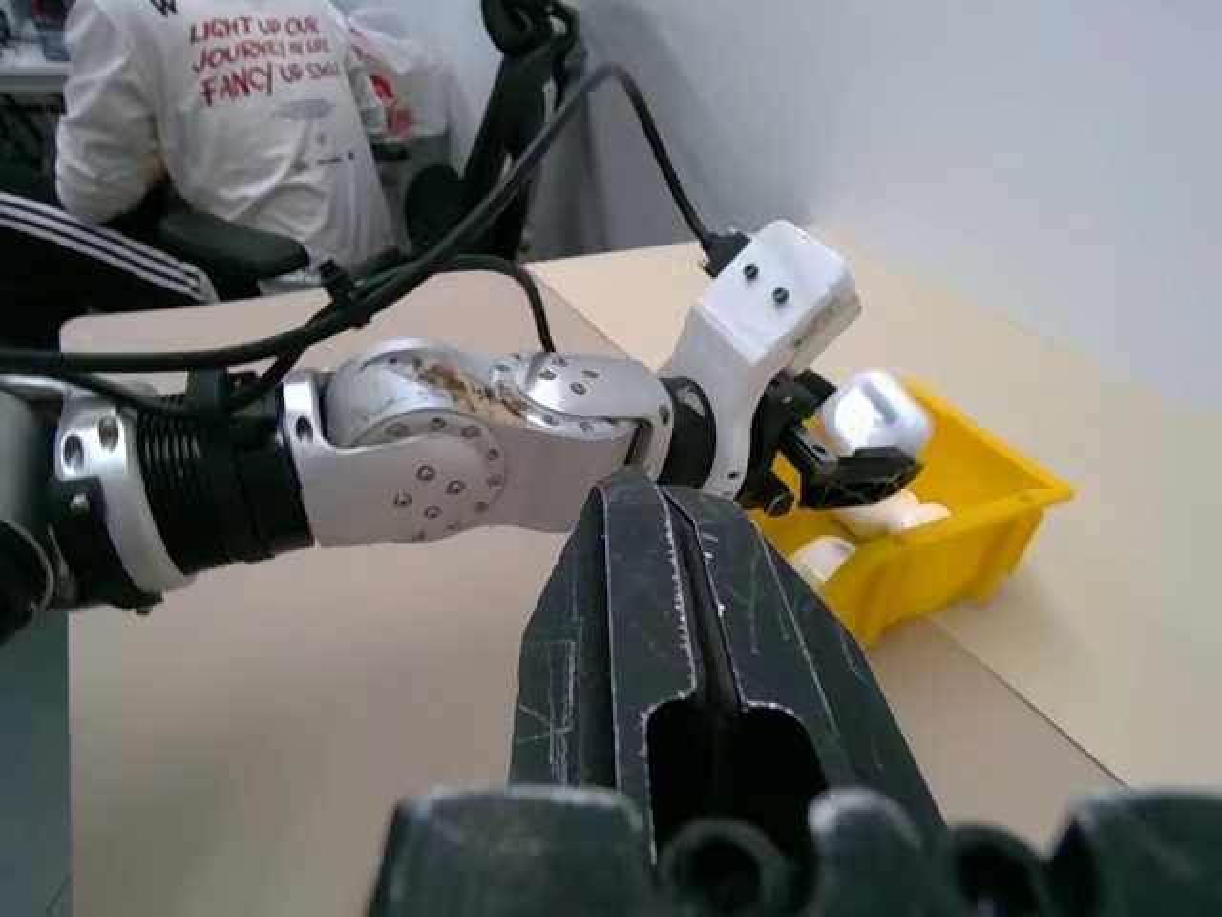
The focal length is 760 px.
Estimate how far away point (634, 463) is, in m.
0.268
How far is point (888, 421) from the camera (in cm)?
32.0
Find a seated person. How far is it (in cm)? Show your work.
Pixel: (189, 96)
Edges: (56, 132), (379, 132)
Size in pixels = 379 - 56 = 323 px
Physical size ≈ 47.3 cm
Depth = focal length · physical size / size in pixels = 760 · 47.3 / 323 = 111.3 cm
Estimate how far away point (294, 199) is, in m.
1.178
